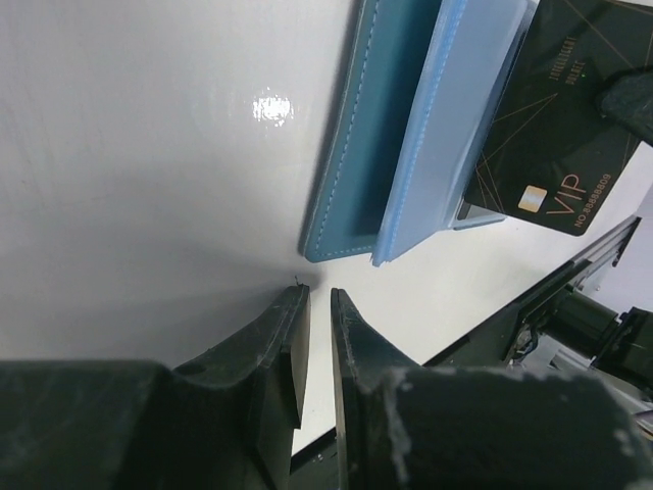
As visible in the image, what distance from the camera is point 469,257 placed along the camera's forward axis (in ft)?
0.809

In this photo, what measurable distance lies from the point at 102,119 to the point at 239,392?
6.4 cm

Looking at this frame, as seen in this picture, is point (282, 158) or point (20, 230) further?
point (282, 158)

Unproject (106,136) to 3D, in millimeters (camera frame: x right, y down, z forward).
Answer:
(-47, -24, 83)

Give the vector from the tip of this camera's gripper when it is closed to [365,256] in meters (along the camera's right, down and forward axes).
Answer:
(0.019, -0.013, 0.020)

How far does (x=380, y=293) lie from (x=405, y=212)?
0.212ft

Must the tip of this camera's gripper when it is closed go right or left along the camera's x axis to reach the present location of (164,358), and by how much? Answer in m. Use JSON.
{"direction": "left", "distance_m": 0.047}

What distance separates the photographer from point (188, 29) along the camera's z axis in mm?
84

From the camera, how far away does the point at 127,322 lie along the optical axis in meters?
0.108

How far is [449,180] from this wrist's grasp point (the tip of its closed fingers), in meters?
0.070

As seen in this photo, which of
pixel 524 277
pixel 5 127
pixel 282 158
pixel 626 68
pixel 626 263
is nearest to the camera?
pixel 5 127

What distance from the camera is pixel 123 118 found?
0.084 meters

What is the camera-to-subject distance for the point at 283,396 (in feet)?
0.306

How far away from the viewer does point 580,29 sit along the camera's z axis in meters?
0.141

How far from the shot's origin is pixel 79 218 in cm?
8.7

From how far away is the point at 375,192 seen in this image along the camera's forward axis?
0.145 m

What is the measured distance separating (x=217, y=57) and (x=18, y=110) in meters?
0.040

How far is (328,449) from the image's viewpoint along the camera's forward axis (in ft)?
0.804

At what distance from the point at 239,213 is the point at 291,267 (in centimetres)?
3.3

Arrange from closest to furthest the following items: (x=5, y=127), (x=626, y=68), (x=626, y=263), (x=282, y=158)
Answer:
(x=5, y=127) → (x=282, y=158) → (x=626, y=68) → (x=626, y=263)

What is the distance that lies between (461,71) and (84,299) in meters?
0.126

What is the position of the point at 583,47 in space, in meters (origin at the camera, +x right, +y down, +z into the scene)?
(0.091, -0.073, 0.143)

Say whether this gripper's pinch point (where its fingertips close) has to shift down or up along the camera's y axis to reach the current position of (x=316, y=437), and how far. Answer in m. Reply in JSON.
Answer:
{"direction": "down", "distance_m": 0.091}

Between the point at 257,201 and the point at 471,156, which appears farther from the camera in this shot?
the point at 471,156

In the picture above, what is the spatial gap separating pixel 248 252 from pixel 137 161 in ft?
0.147

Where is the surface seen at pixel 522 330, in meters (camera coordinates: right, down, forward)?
(0.201, 0.085, 0.415)
